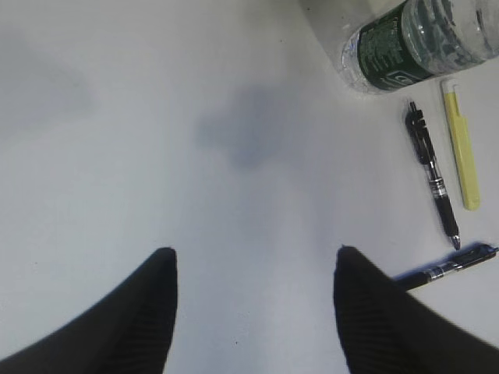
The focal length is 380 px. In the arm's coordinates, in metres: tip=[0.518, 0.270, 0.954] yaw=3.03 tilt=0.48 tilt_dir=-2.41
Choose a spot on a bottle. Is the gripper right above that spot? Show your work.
Bottle: pixel (425, 39)
Spot straight below the gripper: (177, 213)
Gap right in the image ≈ 0.140 m
Gap up in the image ≈ 0.114 m
Image right, in the arm's axes = (cos(yaw), sin(yaw)) = (cos(3.03), sin(3.03)) = (-0.994, 0.111)
Image up, in the arm's axes = (-sin(yaw), cos(yaw)) = (-0.111, -0.994)
Move = gap right * image right + gap up * image up = 0.140 * (-0.994, 0.111) + 0.114 * (-0.111, -0.994) = (-0.152, -0.098) m
Target = tip + move = (0.518, 0.270) + (-0.152, -0.098) = (0.366, 0.172) m
Distance to move = sqrt((-0.152)^2 + (-0.098)^2) = 0.181 m
Lined up (within 0.02 m)? 0.181 >= 0.02, so no
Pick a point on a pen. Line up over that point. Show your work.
Pen: pixel (415, 121)
Spot straight below the gripper: (177, 213)
Gap right in the image ≈ 0.211 m
Gap up in the image ≈ 0.077 m
Image right, in the arm's axes = (cos(yaw), sin(yaw)) = (cos(3.03), sin(3.03)) = (-0.994, 0.111)
Image up, in the arm's axes = (-sin(yaw), cos(yaw)) = (-0.111, -0.994)
Move = gap right * image right + gap up * image up = 0.211 * (-0.994, 0.111) + 0.077 * (-0.111, -0.994) = (-0.218, -0.053) m
Target = tip + move = (0.518, 0.270) + (-0.218, -0.053) = (0.300, 0.217) m
Distance to move = sqrt((-0.218)^2 + (-0.053)^2) = 0.224 m
Already lined up (within 0.02 m)? 0.224 >= 0.02, so no
